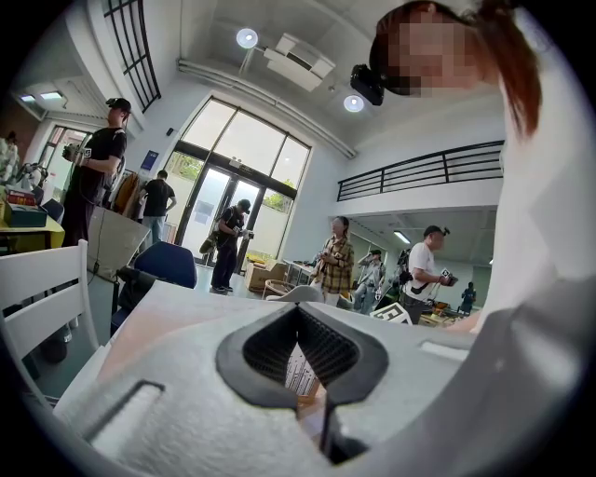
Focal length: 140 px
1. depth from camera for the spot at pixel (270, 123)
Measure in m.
3.652 m
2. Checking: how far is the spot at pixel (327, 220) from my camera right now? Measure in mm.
4418 mm
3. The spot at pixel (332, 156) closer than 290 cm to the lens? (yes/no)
no
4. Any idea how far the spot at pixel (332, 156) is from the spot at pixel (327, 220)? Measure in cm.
228.9 cm
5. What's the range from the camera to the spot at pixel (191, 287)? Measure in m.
0.793 m
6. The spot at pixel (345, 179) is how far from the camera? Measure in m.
4.495 m
